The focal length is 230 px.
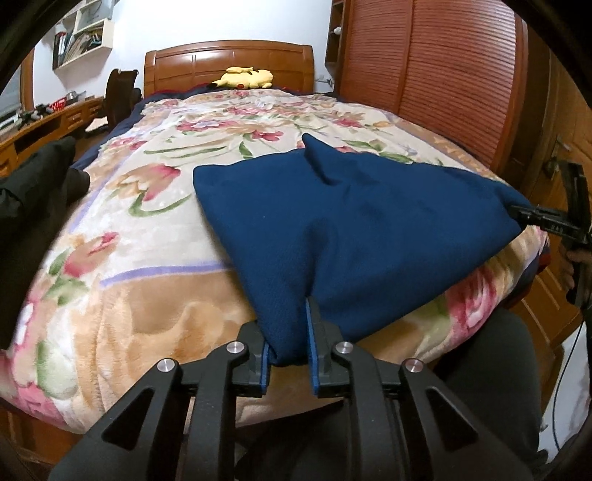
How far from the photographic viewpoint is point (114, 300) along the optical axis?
0.445ft

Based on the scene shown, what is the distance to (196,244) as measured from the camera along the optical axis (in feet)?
0.67

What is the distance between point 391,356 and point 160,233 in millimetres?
242

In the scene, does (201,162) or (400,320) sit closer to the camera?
(400,320)

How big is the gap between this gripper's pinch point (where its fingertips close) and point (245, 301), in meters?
0.04

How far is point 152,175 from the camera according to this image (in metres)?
0.33

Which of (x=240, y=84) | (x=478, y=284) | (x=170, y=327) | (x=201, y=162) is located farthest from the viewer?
(x=240, y=84)

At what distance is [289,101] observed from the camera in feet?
3.72

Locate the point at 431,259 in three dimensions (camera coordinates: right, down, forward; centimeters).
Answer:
(9.5, 0.7, 13.3)

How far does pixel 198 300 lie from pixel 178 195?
0.20m

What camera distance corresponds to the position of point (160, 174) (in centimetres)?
33.4

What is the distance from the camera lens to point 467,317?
0.17m

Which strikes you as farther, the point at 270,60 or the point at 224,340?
the point at 270,60

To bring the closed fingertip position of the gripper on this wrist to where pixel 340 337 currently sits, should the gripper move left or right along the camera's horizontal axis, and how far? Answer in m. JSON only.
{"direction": "right", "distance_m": 0.020}

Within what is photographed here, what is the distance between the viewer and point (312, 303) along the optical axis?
0.351ft

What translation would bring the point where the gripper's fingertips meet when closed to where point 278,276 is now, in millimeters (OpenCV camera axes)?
(-7, -19, 1)

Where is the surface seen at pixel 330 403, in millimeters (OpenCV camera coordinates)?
(30, 113, 139)

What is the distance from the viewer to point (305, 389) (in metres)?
0.13

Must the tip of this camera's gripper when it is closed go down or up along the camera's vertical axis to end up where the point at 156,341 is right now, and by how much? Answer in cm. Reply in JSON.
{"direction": "down", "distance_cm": 2.5}

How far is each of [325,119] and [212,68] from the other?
4.035 feet

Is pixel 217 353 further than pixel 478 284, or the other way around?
pixel 478 284

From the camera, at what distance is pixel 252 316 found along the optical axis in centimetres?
14.9

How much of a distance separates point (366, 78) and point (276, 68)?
0.75 m

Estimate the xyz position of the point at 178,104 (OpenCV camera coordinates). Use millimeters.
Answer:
(-685, -888, 1067)

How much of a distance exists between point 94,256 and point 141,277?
0.09 meters

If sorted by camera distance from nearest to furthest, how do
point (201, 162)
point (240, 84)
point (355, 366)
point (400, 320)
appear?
point (355, 366) → point (400, 320) → point (201, 162) → point (240, 84)

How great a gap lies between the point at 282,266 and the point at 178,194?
0.23 meters
